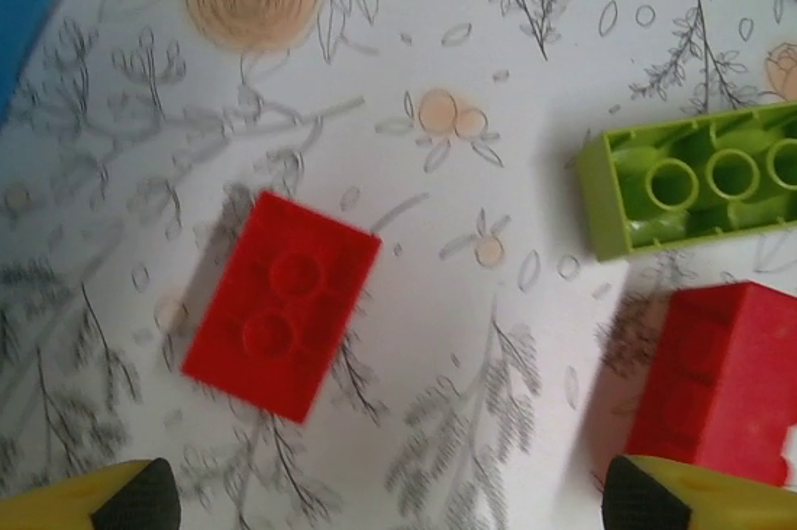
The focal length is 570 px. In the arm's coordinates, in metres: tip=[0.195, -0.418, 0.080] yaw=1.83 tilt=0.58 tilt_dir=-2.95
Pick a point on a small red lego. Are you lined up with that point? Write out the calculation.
Small red lego: at (273, 329)
Where the gripper would land: (379, 434)
Error right in the picture ≈ -0.026 m
Error up in the picture ≈ 0.029 m
Picture right, in the arm's axes = (cos(yaw), sin(yaw)) = (cos(1.83), sin(1.83)) = (-0.256, 0.967)
Picture up, in the arm's axes = (-sin(yaw), cos(yaw)) = (-0.967, -0.256)
Move = error right * picture right + error up * picture up = -0.026 * (-0.256, 0.967) + 0.029 * (-0.967, -0.256) = (-0.021, -0.033) m
New position = tip + move = (0.195, -0.418) + (-0.021, -0.033) = (0.174, -0.451) m
Distance to move = sqrt((-0.021)^2 + (-0.033)^2) = 0.039 m
Lined up (within 0.02 m)? 0.039 >= 0.02, so no
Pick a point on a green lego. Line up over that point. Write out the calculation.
Green lego: at (739, 173)
Where the gripper would land: (379, 434)
Error right in the picture ≈ 0.093 m
Error up in the picture ≈ 0.066 m
Picture right, in the arm's axes = (cos(yaw), sin(yaw)) = (cos(1.83), sin(1.83)) = (-0.256, 0.967)
Picture up, in the arm's axes = (-sin(yaw), cos(yaw)) = (-0.967, -0.256)
Move = error right * picture right + error up * picture up = 0.093 * (-0.256, 0.967) + 0.066 * (-0.967, -0.256) = (-0.088, 0.073) m
New position = tip + move = (0.195, -0.418) + (-0.088, 0.073) = (0.107, -0.345) m
Distance to move = sqrt((-0.088)^2 + 0.073^2) = 0.114 m
Lined up before the move (within 0.02 m)? 0.114 >= 0.02, so no
